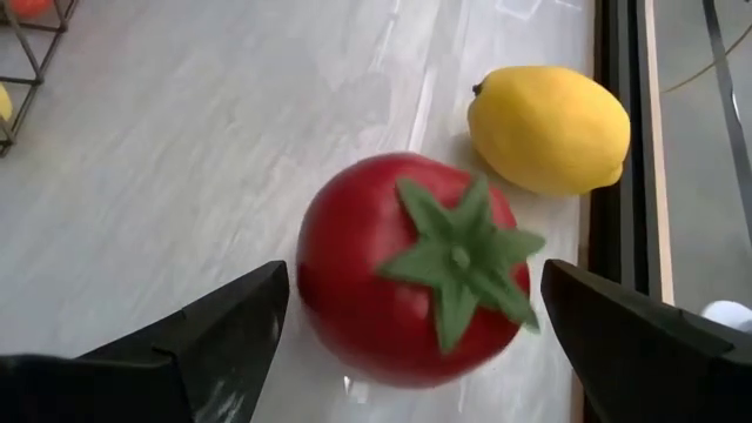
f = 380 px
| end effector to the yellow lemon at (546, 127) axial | 6 cm. |
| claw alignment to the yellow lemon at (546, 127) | Right: 5 cm, then up: 3 cm. |
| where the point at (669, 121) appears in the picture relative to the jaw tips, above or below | Above. |
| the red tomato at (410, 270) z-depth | 9 cm. |
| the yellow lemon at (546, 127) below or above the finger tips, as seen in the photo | Above. |
